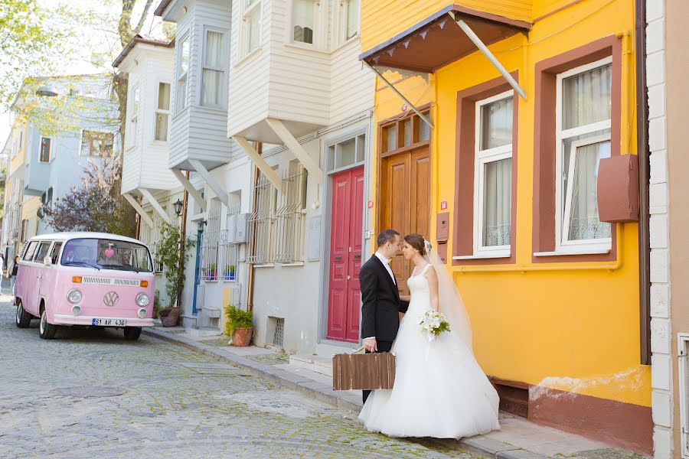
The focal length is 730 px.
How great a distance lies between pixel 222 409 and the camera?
763cm

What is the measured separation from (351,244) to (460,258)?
3.41m

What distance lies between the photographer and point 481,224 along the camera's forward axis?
28.2 ft

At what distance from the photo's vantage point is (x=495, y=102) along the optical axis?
28.3 feet

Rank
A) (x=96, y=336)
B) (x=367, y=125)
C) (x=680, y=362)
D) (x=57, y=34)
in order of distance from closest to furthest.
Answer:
1. (x=680, y=362)
2. (x=367, y=125)
3. (x=96, y=336)
4. (x=57, y=34)

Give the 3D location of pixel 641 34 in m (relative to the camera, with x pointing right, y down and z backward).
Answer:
(2.53, -1.67, -6.20)

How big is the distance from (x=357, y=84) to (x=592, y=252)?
5.93 m

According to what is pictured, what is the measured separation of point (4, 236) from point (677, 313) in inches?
2422

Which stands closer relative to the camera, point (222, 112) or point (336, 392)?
point (336, 392)

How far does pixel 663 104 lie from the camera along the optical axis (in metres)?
5.84

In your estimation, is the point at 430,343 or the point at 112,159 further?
the point at 112,159

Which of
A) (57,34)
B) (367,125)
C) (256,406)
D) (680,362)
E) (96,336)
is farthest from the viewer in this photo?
(57,34)

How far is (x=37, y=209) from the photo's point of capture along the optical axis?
140ft

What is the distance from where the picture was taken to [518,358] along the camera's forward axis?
7.48 m

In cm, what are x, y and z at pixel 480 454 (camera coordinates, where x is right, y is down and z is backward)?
(114, 189, -611)

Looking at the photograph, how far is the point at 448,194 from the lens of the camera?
29.2 ft

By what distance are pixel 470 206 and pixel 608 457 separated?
143 inches

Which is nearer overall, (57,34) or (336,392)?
(336,392)

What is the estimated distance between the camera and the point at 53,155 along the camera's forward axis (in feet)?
124

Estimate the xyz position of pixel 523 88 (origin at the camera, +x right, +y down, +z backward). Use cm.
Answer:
(191, -151, -777)

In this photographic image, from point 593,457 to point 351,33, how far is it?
8.66m

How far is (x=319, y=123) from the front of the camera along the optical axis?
1243cm

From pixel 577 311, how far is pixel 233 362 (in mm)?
6467
